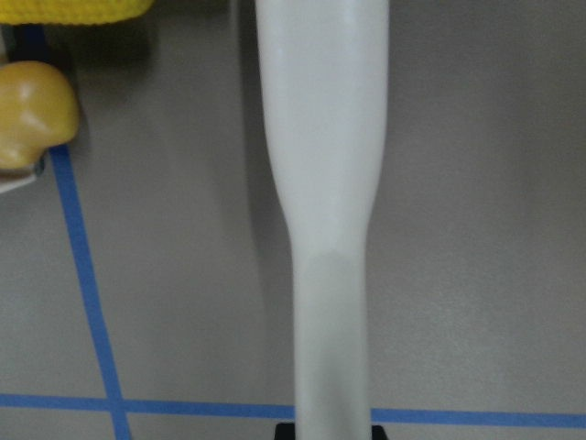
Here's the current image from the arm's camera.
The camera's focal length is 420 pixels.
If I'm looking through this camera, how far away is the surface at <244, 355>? The camera is 0.242 metres from the surface at <244, 355>.
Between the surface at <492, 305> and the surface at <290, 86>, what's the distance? Somewhere around 0.167 metres.
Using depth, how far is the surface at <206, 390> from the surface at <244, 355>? Just about 0.036 metres.
